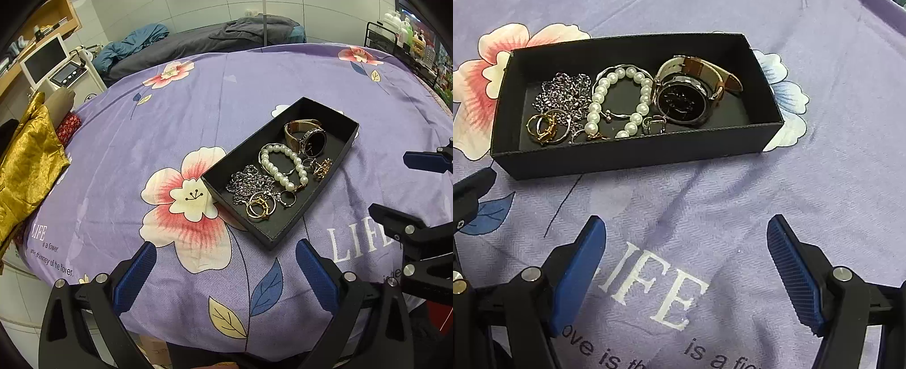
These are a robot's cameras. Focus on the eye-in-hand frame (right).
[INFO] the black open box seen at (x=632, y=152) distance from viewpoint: 17 cm.
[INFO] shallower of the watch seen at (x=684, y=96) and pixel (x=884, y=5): The watch seen at (x=684, y=96).
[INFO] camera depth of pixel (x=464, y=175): 17 cm.
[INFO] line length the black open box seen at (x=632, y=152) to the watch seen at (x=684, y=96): 6 cm.
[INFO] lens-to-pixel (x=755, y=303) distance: 17 cm.
